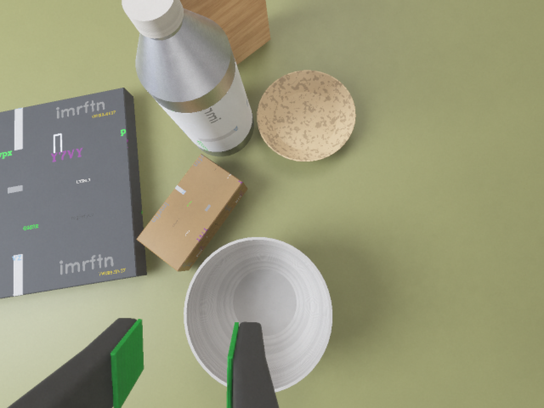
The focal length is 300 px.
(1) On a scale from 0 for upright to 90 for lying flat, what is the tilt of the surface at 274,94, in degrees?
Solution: 52
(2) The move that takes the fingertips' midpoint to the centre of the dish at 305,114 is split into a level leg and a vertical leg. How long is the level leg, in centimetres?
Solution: 18
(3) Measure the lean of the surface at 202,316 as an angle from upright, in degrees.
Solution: 20
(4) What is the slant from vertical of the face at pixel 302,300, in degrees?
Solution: 45
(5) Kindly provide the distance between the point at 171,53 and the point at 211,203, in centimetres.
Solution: 13
